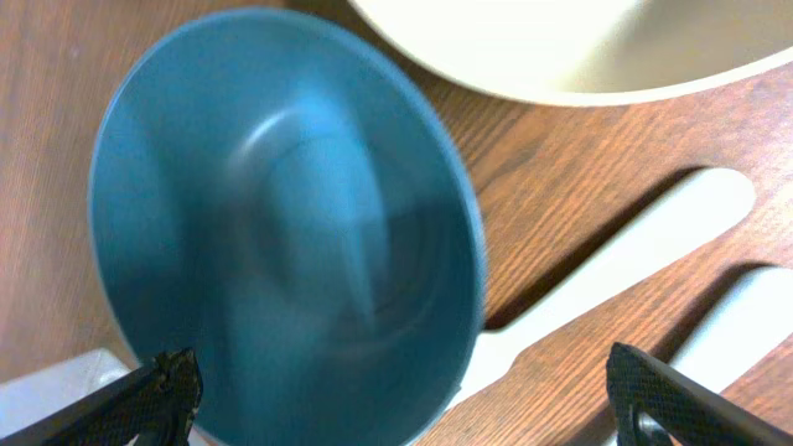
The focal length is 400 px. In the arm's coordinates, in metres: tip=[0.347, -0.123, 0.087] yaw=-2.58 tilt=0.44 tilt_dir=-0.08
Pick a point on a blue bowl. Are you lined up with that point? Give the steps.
Blue bowl: at (285, 216)
Where the gripper would land: (459, 278)
Gap right in the image ≈ -0.097 m
Gap up in the image ≈ 0.017 m
Image right, in the arm's axes = (cos(yaw), sin(yaw)) = (cos(-2.58), sin(-2.58)) = (-0.846, -0.533)
Image up, in the arm's axes = (-sin(yaw), cos(yaw)) = (0.533, -0.846)
Move = gap right · image right + gap up · image up = -0.097 · (-0.846, -0.533) + 0.017 · (0.533, -0.846) = (0.091, 0.037) m
New position = tip + move = (0.347, -0.123) + (0.091, 0.037) = (0.438, -0.086) m
Length of the move = √(0.091² + 0.037²) = 0.098 m
Lined up (within 0.02 m)? 0.098 ≥ 0.02, so no
